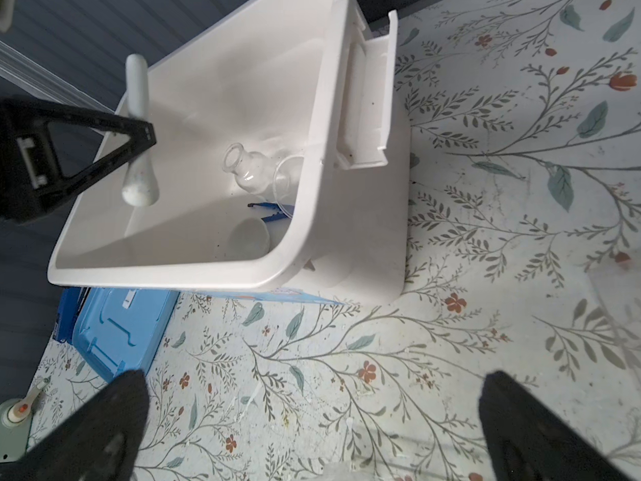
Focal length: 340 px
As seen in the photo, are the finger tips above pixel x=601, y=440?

Yes

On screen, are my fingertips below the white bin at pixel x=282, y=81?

Yes

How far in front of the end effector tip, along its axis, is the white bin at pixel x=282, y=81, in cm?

Around 30.4cm

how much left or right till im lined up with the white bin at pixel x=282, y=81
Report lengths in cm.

Left by 2.8cm

